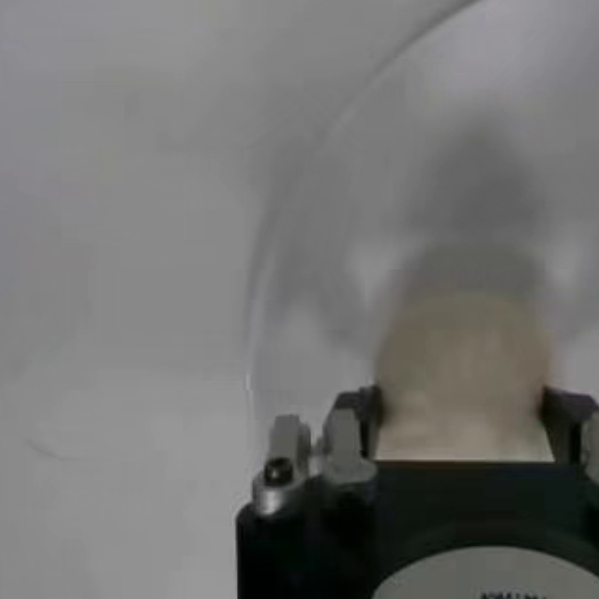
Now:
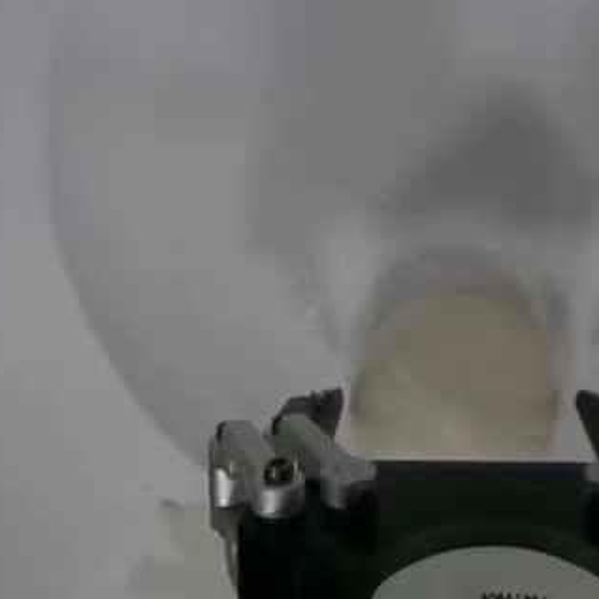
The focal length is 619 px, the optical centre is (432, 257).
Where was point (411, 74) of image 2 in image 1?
[578, 306]
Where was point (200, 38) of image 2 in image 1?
[381, 297]
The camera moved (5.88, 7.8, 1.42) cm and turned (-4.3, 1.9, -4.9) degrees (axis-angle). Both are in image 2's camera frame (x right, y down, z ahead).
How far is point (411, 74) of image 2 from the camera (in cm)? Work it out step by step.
Match in image 1: (578, 306)
Lens distortion: small
Without the rotation = (578, 306) rotated by (4.3, -1.9, 4.9) degrees = (553, 271)
Parallax in y = 271 - 74 = 197 px
Pixels from centre = 271 - 257 = 14 px
Depth = (focal length · move down - pixels from centre · move ahead) / parallax = (619 · 7.8 - 14 · 1.42) / 197 = (4828.2 - 19.88) / 197 = 4808.32 / 197 = 24.4 cm
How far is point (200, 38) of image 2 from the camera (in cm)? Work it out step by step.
Match in image 1: (381, 297)
Lens distortion: small
Without the rotation = (381, 297) rotated by (4.3, -1.9, 4.9) degrees = (359, 245)
Parallax in y = 245 - 38 = 207 px
Pixels from centre = 245 - 257 = -12 px
Depth = (focal length · move down - pixels from centre · move ahead) / parallax = (619 · 7.8 - (-12) · 1.42) / 207 = (4828.2 - (-17.04)) / 207 = 4845.24 / 207 = 23.4 cm
